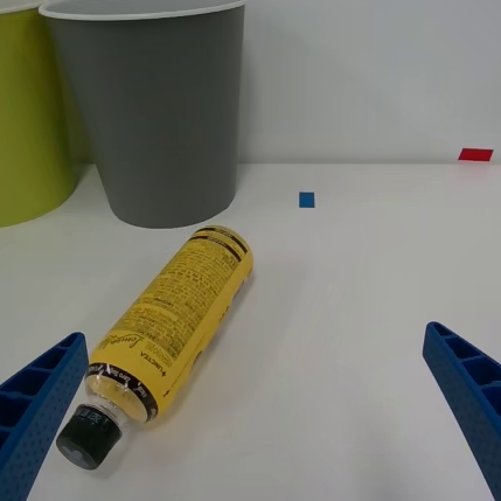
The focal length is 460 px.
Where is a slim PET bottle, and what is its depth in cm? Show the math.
Location: (175, 327)
Endpoints: (76, 464), (229, 229)
Apparent size = sqrt((229 - 76)^2 + (464 - 229)^2) = 280 px
Physical size ≈ 20.6 cm
Distance from the camera = focal length * physical size / apparent size = 460 * 20.6 / 280 = 33.8 cm
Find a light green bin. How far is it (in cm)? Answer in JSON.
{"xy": [13, 116], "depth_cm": 47.3}
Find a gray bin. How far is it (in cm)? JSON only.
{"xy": [157, 106], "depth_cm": 43.4}
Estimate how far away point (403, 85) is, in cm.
59.8
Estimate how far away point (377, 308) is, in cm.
40.3
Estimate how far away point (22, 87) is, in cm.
47.0
